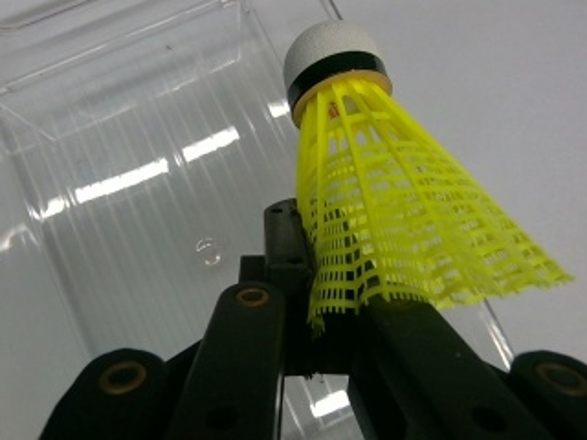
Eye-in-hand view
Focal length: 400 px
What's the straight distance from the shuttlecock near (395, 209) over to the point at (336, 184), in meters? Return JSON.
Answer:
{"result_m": 0.014}
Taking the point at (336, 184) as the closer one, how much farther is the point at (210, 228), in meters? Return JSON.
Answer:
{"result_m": 0.109}
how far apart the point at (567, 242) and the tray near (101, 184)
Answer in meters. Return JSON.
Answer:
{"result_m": 0.243}
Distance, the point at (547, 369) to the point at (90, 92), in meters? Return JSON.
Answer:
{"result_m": 0.217}
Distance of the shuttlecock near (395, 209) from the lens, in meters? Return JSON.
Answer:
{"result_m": 0.085}
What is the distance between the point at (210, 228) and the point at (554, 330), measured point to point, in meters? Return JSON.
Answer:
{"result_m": 0.183}
